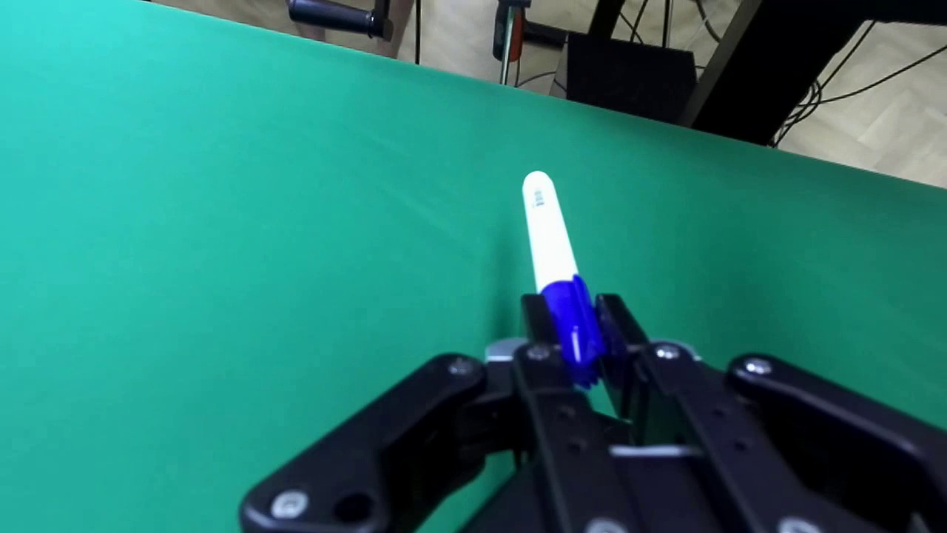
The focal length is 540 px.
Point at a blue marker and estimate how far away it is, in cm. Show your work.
Pixel: (560, 286)
Endpoints: (537, 286), (577, 273)
Apparent size = √((577 − 537)² + (286 − 273)²) = 42 px
Physical size ≈ 1.4 cm
Distance from the camera = focal length × physical size / apparent size = 540 × 1.4 / 42 = 18.0 cm
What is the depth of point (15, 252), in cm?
28.1
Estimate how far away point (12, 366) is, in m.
0.25
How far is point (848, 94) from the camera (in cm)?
175.4
